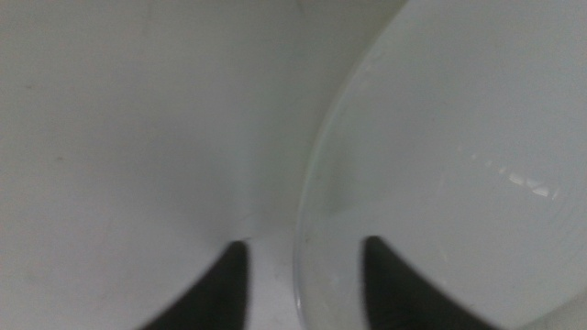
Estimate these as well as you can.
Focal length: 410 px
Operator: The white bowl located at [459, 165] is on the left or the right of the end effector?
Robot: right
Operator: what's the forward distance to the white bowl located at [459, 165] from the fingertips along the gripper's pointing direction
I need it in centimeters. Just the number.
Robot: 2.9
